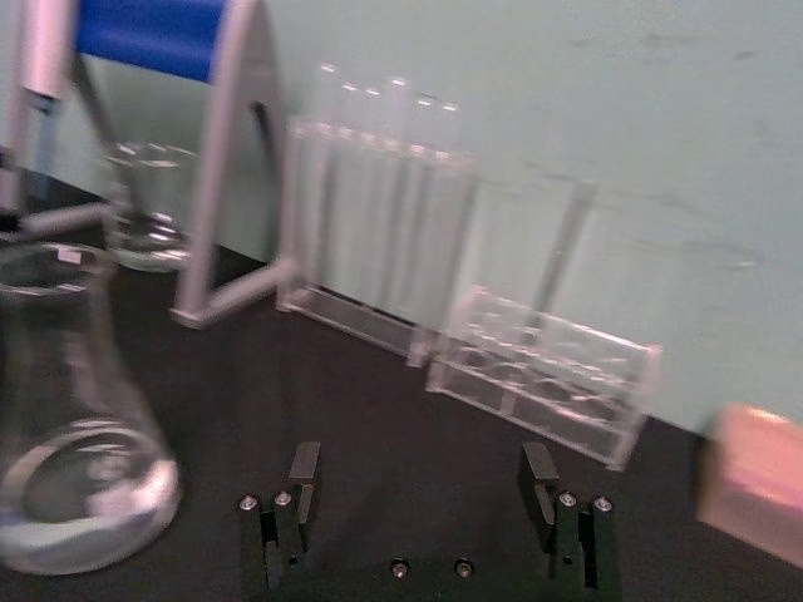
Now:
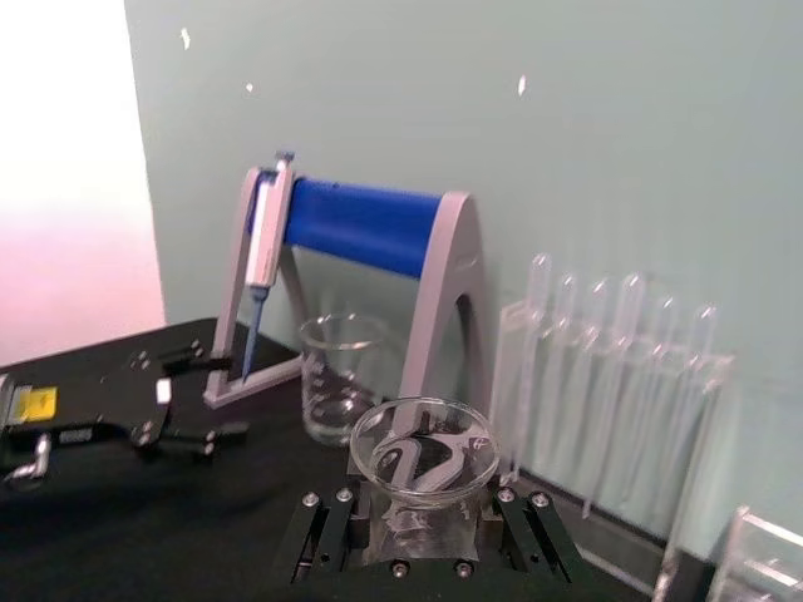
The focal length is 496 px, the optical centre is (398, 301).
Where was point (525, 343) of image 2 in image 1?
[315, 150]
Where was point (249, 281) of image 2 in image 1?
[26, 86]
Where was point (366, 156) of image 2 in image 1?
out of view
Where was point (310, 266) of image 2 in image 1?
[115, 100]
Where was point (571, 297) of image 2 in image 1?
[350, 100]
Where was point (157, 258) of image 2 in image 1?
out of view
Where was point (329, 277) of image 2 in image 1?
[136, 112]
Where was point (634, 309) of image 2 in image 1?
[398, 108]
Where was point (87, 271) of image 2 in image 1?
out of view
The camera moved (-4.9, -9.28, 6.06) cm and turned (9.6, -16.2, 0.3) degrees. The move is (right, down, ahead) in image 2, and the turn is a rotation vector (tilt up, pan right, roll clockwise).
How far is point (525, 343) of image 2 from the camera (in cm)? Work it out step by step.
In image 1: (315, 150)
Lens distortion: small
Without the rotation = (315, 150) rotated by (-9.6, 16.2, -0.3) degrees = (456, 238)
Shift in y = 238 - 343 = -105 px
Pixels from centre = 238 - 301 = -63 px
Depth = (focal length * move down - pixels from centre * move ahead) / shift = (496 * (-9.28) - (-63) * 6.06) / (-105) = (-4602.88 - (-381.78)) / (-105) = -4221.1 / (-105) = 40.2 cm
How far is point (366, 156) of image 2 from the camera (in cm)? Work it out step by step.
In image 1: out of view, so can't triangulate
Estimated depth ~ 56.0 cm
